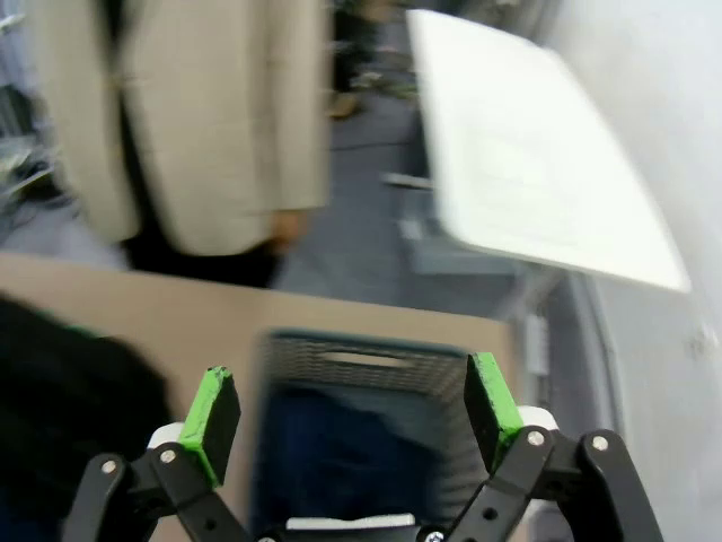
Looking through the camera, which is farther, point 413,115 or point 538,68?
point 413,115

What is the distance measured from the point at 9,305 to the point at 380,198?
5.754 feet

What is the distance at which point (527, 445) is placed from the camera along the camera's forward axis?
94 millimetres

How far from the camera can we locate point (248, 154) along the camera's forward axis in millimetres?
601

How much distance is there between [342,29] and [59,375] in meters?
2.228

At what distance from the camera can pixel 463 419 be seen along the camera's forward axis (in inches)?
16.27

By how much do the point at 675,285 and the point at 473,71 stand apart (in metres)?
0.804

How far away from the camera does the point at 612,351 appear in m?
1.571

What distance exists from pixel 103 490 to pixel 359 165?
2.124 m

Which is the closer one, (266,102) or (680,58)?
(266,102)

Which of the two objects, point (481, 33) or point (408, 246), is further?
point (408, 246)

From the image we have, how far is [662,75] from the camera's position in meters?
1.257

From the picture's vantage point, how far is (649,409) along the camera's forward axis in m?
1.269

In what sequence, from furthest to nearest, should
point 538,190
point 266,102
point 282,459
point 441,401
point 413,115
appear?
point 413,115 > point 538,190 > point 266,102 > point 441,401 > point 282,459

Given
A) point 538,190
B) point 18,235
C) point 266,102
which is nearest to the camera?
point 266,102

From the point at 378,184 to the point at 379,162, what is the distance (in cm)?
18.2

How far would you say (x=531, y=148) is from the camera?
2.931ft

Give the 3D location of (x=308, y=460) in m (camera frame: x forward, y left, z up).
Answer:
(0.352, 0.048, -0.163)

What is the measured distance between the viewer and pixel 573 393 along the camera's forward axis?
1.534m

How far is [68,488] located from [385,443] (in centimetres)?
33.8

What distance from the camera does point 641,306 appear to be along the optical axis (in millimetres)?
1424

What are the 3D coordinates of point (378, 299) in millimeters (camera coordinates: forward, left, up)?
(1653, -68, -73)

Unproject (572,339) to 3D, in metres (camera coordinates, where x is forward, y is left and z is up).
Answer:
(1.682, -0.946, -0.258)
